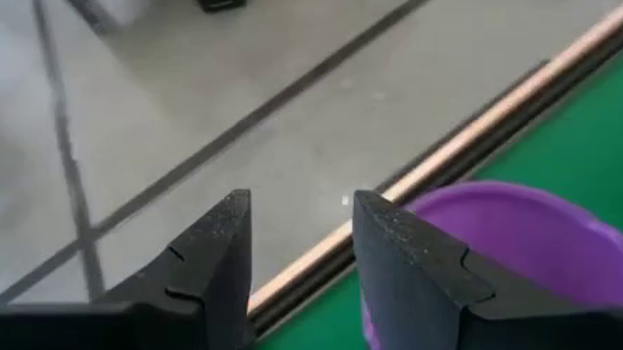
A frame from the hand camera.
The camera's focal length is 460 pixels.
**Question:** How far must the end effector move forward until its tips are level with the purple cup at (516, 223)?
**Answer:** Around 20.1 centimetres to go.

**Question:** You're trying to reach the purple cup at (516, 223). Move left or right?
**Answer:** The answer is right.

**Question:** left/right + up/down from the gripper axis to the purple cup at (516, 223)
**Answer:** Move 18.0 centimetres to the right and 12.7 centimetres down.

